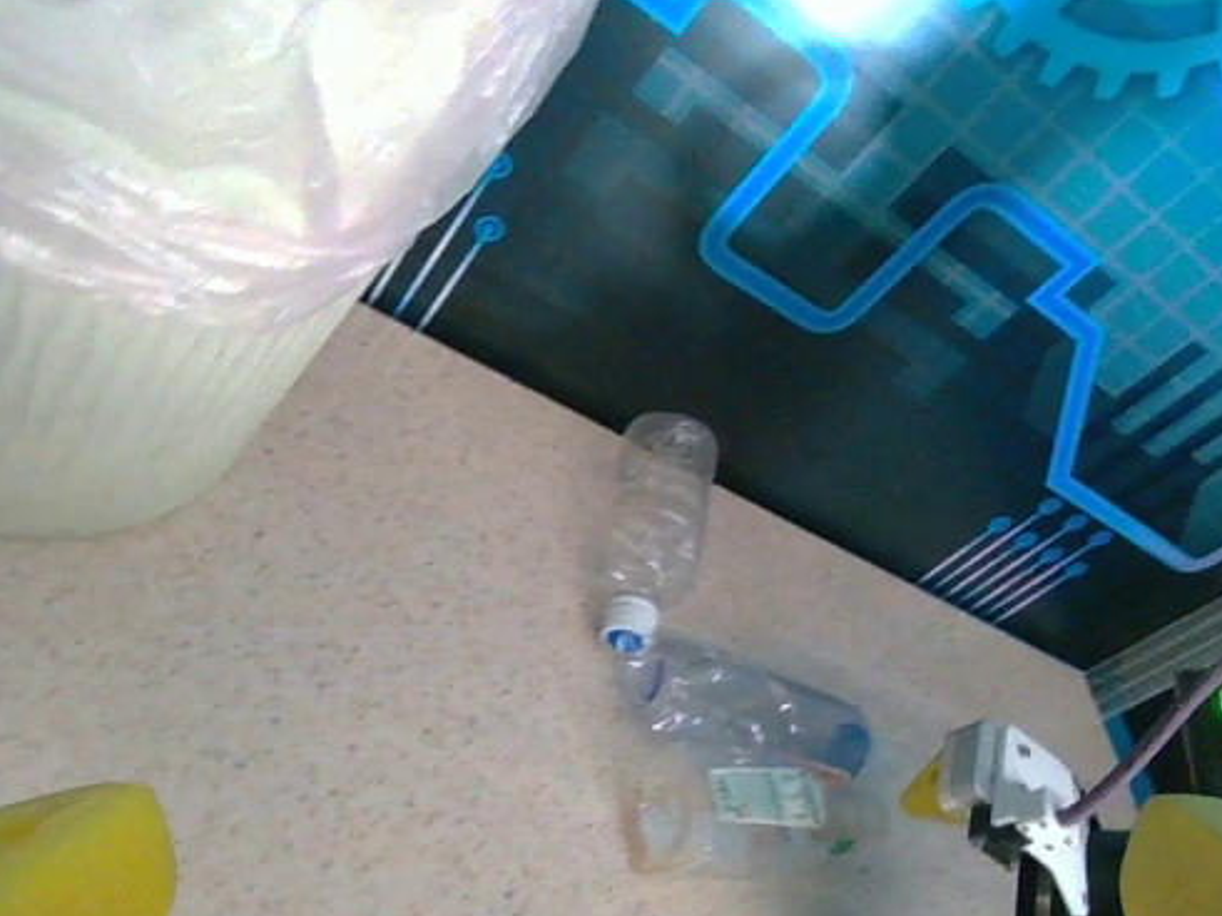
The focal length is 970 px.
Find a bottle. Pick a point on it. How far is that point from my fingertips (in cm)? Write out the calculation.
Where the fingertips would meet: pixel (645, 839), depth ≈ 9.3 cm
Bottle: pixel (668, 449), depth ≈ 61.7 cm
Ahead = object depth - fingertip depth = 61.7 - 9.3 = 52.4 cm
Right of the fingertips ≈ 2.2 cm
Down from the fingertips ≈ -5.6 cm
Distance = sqrt(ahead^2 + right^2 + down^2) = sqrt(52.4^2 + 2.2^2 + (-5.6)^2) = 52.7 cm
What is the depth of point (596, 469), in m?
0.668
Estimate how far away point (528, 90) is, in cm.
30.3
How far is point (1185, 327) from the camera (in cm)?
68.3
